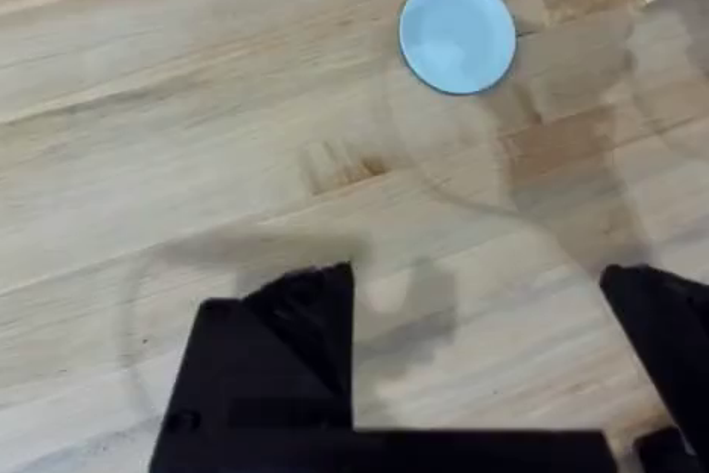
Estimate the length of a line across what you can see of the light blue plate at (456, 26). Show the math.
Real size ≈ 11.5 cm
Edges: (399, 34), (515, 34)
Size in pixels = 515 − 399 = 116 px
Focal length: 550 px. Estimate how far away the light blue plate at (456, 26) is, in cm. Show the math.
Depth = focal length × real size ÷ size in pixels = 550 × 11.5 ÷ 116 = 54.5 cm
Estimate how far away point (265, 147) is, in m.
0.499
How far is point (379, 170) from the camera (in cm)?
51.4
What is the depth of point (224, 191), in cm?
49.1
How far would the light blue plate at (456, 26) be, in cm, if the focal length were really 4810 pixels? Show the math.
Depth = focal length × real size ÷ size in pixels = 4810 × 11.5 ÷ 116 = 476.9 cm
